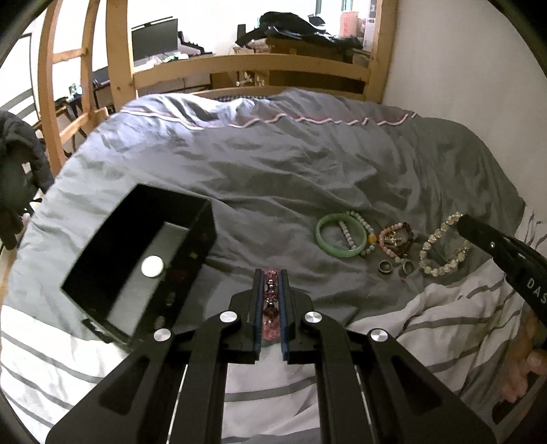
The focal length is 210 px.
1. Need the closer of the spot at <251, 229> and the spot at <288, 293> to the camera.
spot at <288, 293>
2. What's the distance between the spot at <288, 293> and the spot at <277, 360>? (Unit: millimeters) Roughly is fine. Digits only.
125
3. What's the straight distance from the spot at <239, 208> over to the spot at <269, 209>? (Unit: millimeters) Roughly is fine. Digits only.
44
4. How much further from the lens than the spot at <277, 360> is the spot at <299, 204>? (Unit: millimeters) Roughly is fine. Digits only.
139
